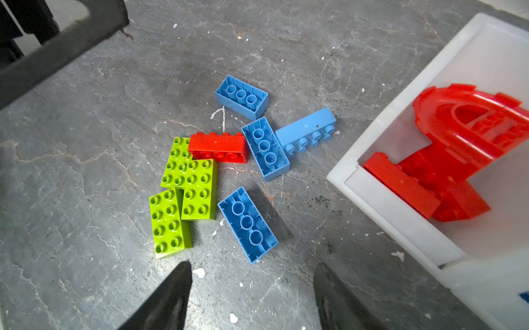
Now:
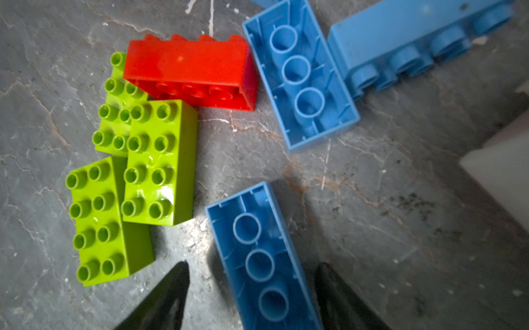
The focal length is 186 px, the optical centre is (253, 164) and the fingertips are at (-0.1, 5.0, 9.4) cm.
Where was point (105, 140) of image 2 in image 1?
[169, 180]
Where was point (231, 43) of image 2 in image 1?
[237, 136]
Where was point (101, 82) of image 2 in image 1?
[162, 151]
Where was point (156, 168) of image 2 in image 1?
[201, 190]
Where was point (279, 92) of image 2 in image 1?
[257, 154]
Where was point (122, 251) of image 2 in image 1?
[180, 235]
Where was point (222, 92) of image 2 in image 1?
[232, 155]
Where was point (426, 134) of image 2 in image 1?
[322, 170]
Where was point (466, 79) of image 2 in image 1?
[334, 147]
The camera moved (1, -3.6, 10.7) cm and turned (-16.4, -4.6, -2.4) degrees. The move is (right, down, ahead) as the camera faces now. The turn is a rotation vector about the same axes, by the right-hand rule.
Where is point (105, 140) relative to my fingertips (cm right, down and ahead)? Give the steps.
Same point in image 1: (169, 180)
Lens distortion: small
Without the rotation = (169, 180) rotated by (16.4, 4.6, 2.4) degrees = (186, 123)
Disparity in x = 186 - 105 = 81 px
Pixels from centre = 186 - 253 = -67 px
Depth = (focal length · move right - pixels from centre · move ahead) / disparity = (186 · 1 - (-67) · 10.7) / 81 = (186 - (-716.9)) / 81 = 902.9 / 81 = 11.1 cm
Right of the camera = (x - centre x) · depth / focal length = (105 - 253) · 11.1 / 186 = -8.8 cm
Down from the camera = (y - centre y) · depth / focal length = (140 - 164) · 11.1 / 186 = -1.4 cm
Offset = (right, down, depth) - fingertips = (-8.8, -1.4, 11.1) - (-0.1, 5.0, 9.4) = (-8.7, -6.4, 1.7) cm
Between the fingers? no
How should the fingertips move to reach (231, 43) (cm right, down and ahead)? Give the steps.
Same point in image 1: (237, 136)
Lens distortion: small
Without the rotation = (237, 136) rotated by (16.4, 4.6, 2.4) degrees = (254, 77)
Disparity in y = 77 - 43 = 34 px
Pixels from centre = 77 - 164 = -87 px
Depth = (focal length · move down - pixels from centre · move ahead) / disparity = (186 · (-3.6) - (-87) · 10.7) / 34 = (-669.6 - (-930.9)) / 34 = 261.3 / 34 = 7.7 cm
Right of the camera ≈ -0.9 cm
Down from the camera ≈ -4.7 cm
Offset = (right, down, depth) - fingertips = (-0.9, -4.7, 7.7) - (-0.1, 5.0, 9.4) = (-0.8, -9.7, -1.7) cm
Between the fingers? no
